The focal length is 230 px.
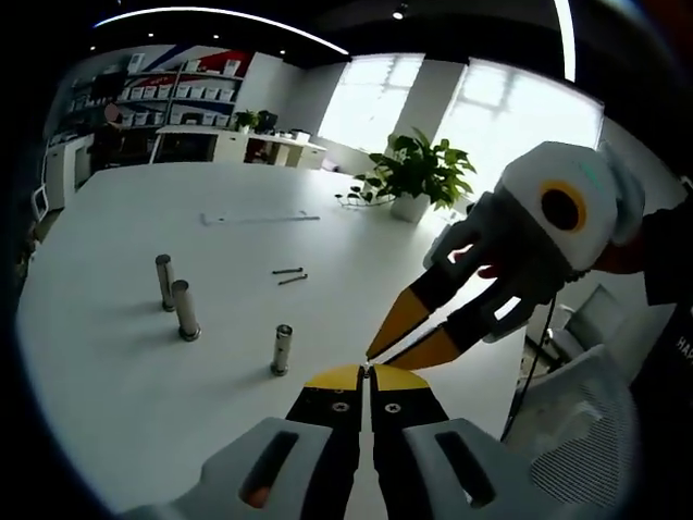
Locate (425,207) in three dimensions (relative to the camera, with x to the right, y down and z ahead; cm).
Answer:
(30.2, -20.3, 83.0)

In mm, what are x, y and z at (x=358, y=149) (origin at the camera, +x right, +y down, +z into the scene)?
(171, -1746, 3349)

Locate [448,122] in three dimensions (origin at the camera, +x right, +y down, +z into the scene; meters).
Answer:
(1.209, -1.682, 2.231)

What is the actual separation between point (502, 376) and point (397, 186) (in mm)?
675

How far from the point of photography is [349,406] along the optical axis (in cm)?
7.2

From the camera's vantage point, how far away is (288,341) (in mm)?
180

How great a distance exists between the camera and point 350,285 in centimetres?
37.6

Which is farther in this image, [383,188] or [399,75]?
[399,75]

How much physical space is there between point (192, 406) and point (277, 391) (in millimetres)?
86

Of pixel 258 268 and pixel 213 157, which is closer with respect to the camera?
pixel 258 268

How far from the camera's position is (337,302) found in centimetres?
32.8

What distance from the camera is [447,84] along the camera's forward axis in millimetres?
2054

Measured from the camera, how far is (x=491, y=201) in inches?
4.86

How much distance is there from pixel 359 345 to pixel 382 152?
3.292 metres

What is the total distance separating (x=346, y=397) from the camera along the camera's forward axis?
0.253ft

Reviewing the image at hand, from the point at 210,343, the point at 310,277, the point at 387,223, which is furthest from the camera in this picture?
the point at 387,223

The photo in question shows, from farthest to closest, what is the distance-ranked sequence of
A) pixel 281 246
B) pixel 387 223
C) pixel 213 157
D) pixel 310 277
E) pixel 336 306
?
pixel 213 157, pixel 387 223, pixel 281 246, pixel 310 277, pixel 336 306

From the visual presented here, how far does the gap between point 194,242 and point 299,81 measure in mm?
5789

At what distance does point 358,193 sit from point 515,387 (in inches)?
28.13

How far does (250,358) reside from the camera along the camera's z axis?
20.6 cm

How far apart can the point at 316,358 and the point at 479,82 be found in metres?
3.159

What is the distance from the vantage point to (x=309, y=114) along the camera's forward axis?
4.060 meters

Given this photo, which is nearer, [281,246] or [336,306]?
[336,306]
